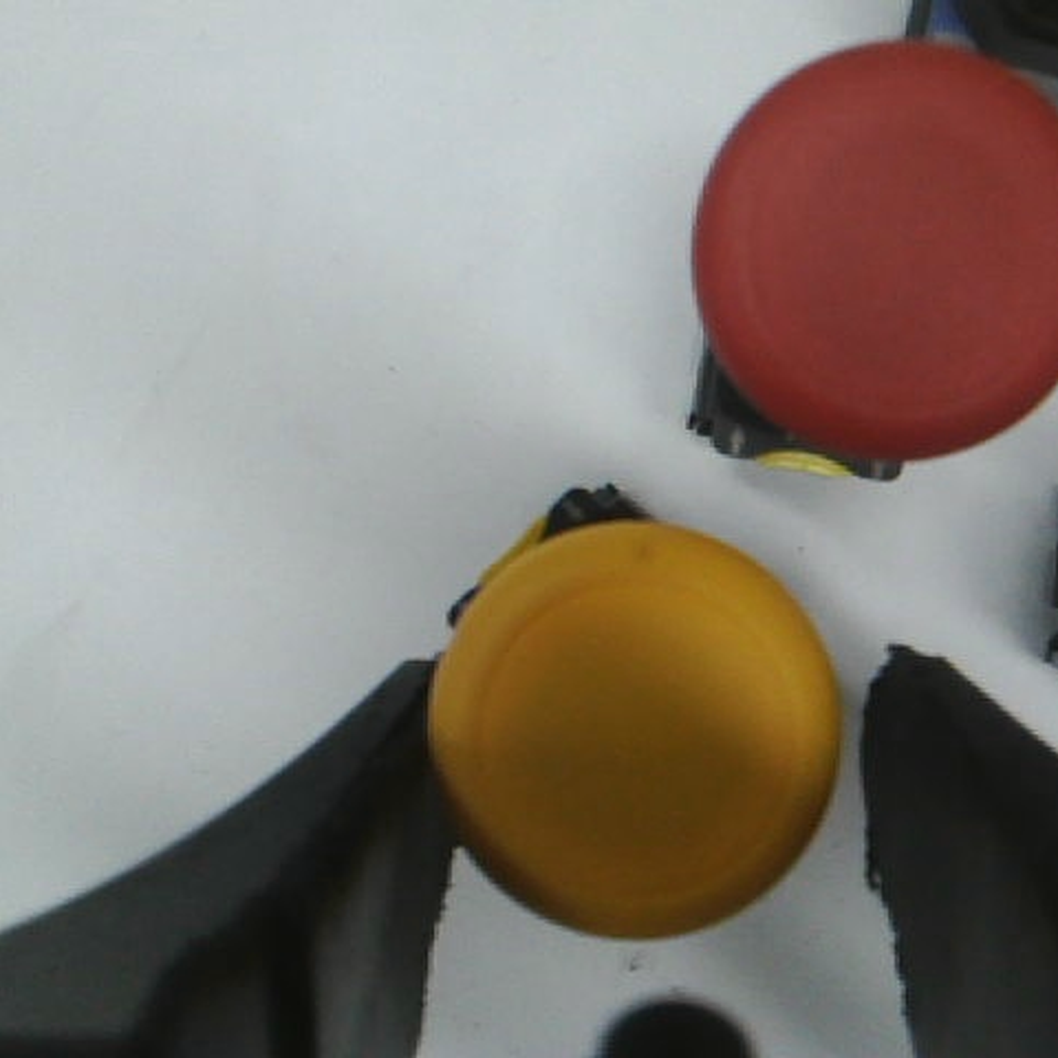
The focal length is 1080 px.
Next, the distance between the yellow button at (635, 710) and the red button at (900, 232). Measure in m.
0.050 m
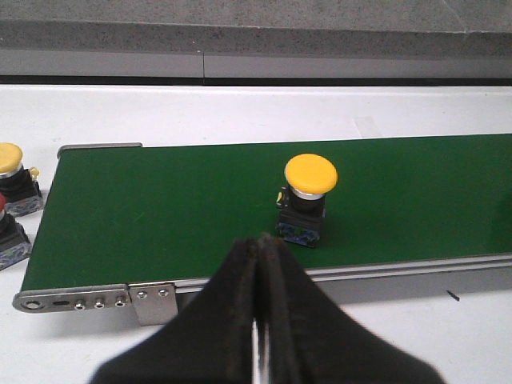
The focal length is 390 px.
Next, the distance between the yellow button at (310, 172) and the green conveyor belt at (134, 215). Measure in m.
0.155 m
